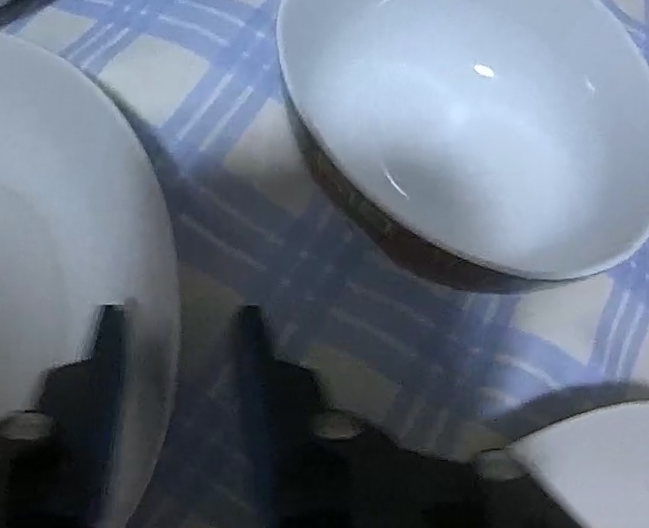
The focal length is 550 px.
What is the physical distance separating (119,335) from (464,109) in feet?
0.441

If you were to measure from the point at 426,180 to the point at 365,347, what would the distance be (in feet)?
0.184

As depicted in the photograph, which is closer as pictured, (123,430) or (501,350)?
(123,430)

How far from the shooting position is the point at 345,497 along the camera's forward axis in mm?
74

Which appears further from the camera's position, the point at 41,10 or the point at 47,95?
the point at 41,10

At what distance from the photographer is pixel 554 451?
123 mm

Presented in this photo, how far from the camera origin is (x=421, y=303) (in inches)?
6.12

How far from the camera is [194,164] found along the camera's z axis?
15.6 centimetres

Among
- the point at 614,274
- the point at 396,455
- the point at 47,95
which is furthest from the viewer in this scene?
the point at 614,274

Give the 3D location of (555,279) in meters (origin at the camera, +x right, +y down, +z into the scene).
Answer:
(0.049, 0.005, 0.108)

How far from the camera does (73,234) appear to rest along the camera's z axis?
14.2cm

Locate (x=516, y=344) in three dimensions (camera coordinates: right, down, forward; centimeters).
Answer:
(5.7, 2.4, 15.2)

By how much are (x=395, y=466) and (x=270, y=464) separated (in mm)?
19

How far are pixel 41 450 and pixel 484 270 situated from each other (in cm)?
8.6

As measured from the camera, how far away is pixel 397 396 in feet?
0.480

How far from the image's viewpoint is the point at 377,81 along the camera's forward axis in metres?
0.176

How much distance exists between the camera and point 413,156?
0.172 m

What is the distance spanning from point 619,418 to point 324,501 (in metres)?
0.092

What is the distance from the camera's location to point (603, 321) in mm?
155

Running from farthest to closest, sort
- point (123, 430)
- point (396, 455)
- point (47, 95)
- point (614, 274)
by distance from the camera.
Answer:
1. point (614, 274)
2. point (47, 95)
3. point (123, 430)
4. point (396, 455)

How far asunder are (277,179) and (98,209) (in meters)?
0.053

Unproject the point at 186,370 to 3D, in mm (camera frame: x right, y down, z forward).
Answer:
(-36, 29, 142)
